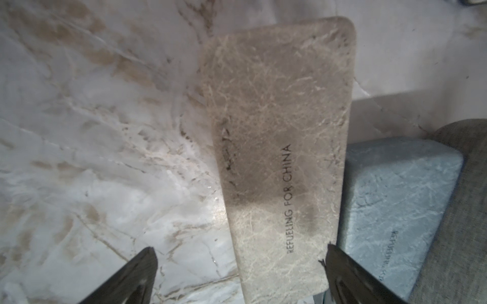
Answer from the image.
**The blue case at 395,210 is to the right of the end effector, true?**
yes

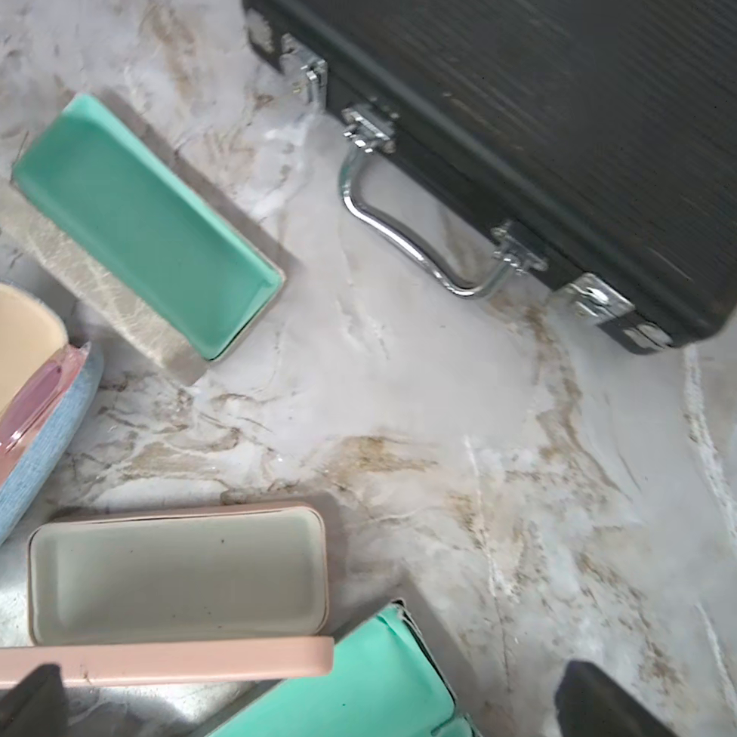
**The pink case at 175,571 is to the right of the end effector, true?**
no

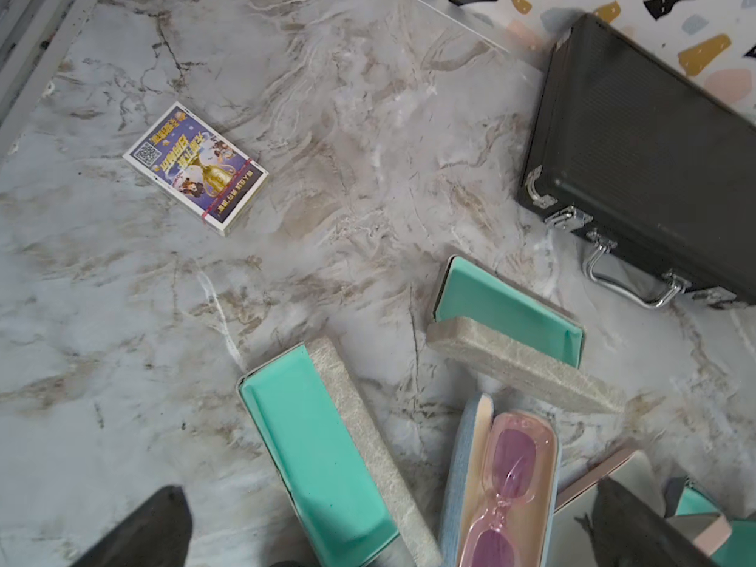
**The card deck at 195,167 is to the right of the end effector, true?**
no

